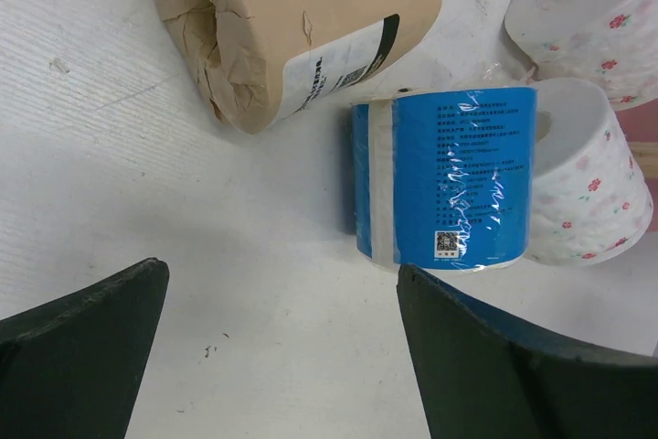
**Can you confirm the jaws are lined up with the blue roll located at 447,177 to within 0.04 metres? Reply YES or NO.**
NO

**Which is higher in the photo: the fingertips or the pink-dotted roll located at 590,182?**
the pink-dotted roll located at 590,182

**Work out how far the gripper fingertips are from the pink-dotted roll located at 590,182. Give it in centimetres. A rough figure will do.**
25 centimetres

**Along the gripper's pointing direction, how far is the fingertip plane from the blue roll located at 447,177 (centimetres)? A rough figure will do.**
7 centimetres

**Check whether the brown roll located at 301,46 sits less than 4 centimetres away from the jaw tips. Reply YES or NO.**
NO

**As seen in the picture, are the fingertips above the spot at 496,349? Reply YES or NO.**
YES

